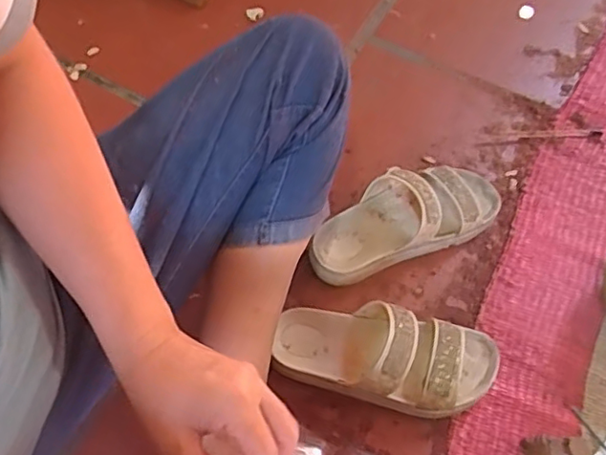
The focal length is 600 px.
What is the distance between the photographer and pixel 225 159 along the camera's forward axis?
18.81 inches

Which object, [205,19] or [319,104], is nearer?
[319,104]

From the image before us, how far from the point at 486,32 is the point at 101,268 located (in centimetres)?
70.2

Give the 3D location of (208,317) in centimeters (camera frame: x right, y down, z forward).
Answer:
(-8.4, 8.0, 53.1)

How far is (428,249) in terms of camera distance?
671 millimetres

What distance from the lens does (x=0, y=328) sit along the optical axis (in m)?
0.348

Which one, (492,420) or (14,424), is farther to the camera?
(492,420)

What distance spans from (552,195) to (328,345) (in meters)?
0.341

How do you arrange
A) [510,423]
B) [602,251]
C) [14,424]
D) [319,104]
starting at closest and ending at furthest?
1. [14,424]
2. [319,104]
3. [510,423]
4. [602,251]

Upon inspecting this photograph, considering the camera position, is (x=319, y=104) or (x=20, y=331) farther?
(x=319, y=104)

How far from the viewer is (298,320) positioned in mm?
609

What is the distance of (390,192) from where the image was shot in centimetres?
69.5

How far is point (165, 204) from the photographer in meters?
0.467

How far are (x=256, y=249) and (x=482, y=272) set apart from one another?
0.967 feet

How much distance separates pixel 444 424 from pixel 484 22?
0.587 metres

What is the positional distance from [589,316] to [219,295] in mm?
400

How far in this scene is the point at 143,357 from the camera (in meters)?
0.377

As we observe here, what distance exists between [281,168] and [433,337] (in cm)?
23.1

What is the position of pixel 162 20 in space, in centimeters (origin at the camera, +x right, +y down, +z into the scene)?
(-20.9, -30.6, 88.3)

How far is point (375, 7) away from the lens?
0.895 m

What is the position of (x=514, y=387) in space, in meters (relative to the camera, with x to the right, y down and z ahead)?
(0.216, 0.163, 0.608)

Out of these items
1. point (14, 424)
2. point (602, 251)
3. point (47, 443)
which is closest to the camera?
point (14, 424)

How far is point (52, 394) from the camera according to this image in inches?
14.98
